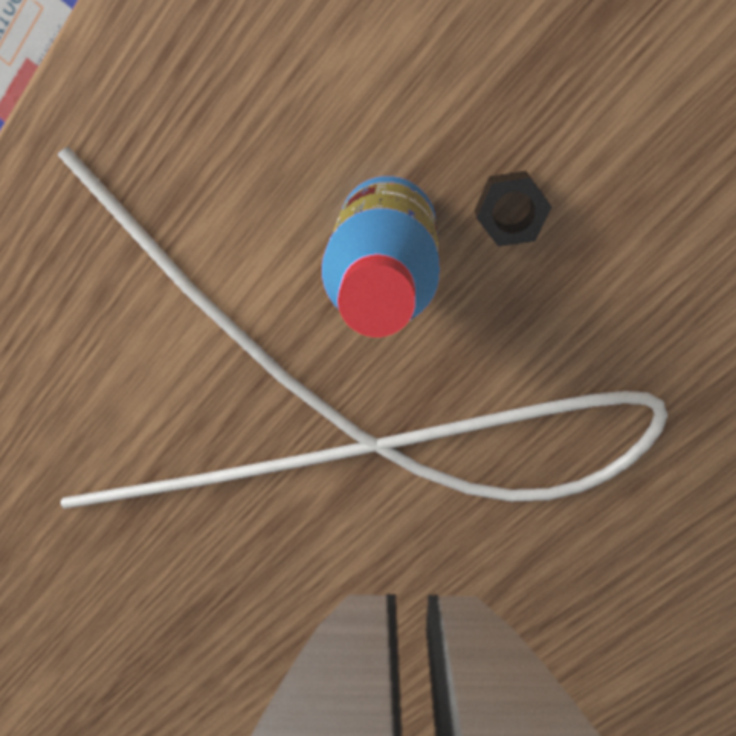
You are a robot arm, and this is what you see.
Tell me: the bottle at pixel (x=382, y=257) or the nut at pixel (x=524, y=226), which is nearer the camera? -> That's the bottle.
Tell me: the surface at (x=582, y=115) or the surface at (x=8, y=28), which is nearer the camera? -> That's the surface at (x=582, y=115).
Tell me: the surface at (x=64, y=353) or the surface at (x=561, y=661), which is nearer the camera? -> That's the surface at (x=64, y=353).
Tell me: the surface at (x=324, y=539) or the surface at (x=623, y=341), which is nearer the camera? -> That's the surface at (x=623, y=341).
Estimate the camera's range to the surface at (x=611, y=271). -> Approximately 391 millimetres.
